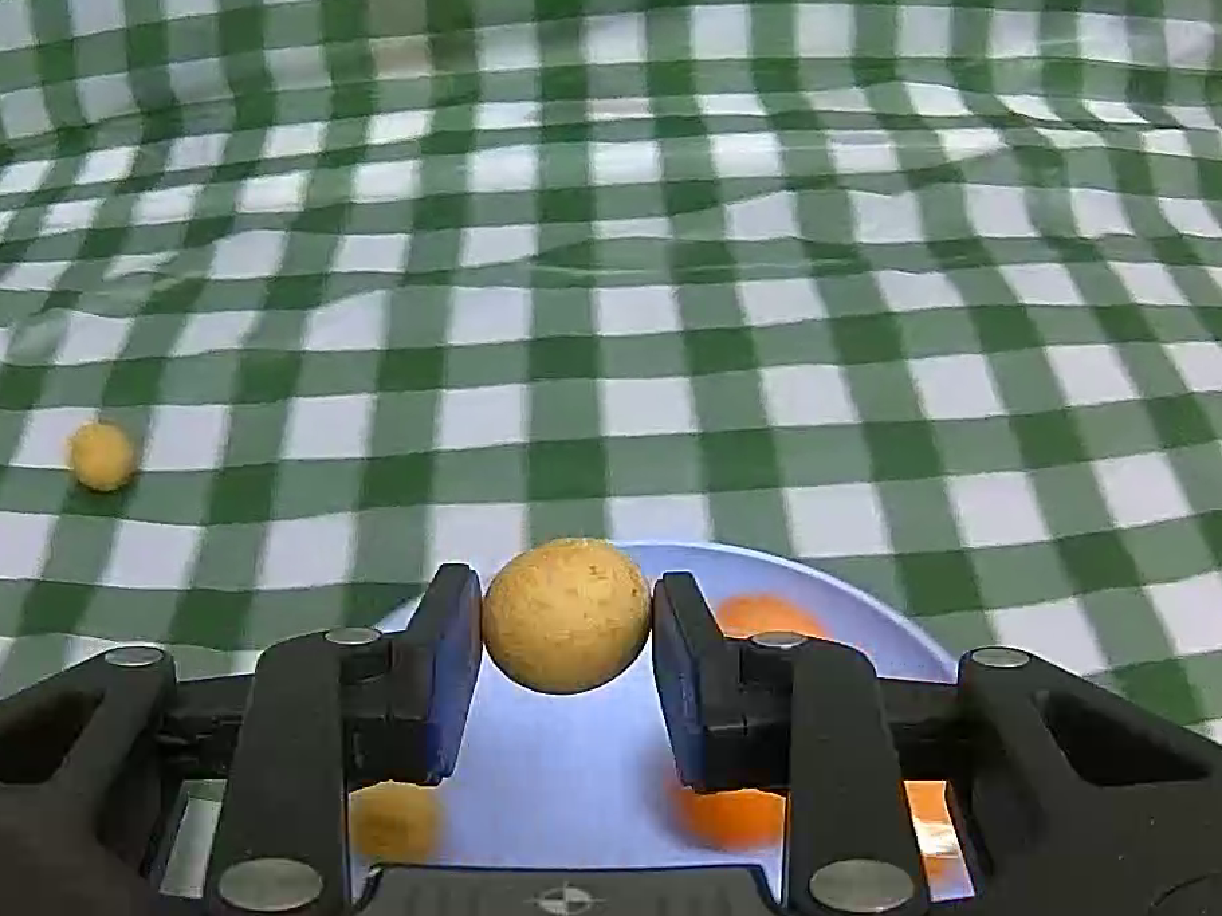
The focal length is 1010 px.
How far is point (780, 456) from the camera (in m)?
0.356
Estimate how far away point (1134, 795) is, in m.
0.061
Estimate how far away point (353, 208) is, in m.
0.494
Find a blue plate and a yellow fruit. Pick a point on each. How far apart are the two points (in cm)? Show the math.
Blue plate: pixel (565, 782), depth ≈ 26.4 cm
Yellow fruit: pixel (565, 618), depth ≈ 13.3 cm
Gap across the image ≈ 8.3 cm
Depth gap = 26.4 - 13.3 = 13.1 cm
Distance = √(gap across the image² + depth gap²) = √(8.3² + 13.1²) = 15.5 cm
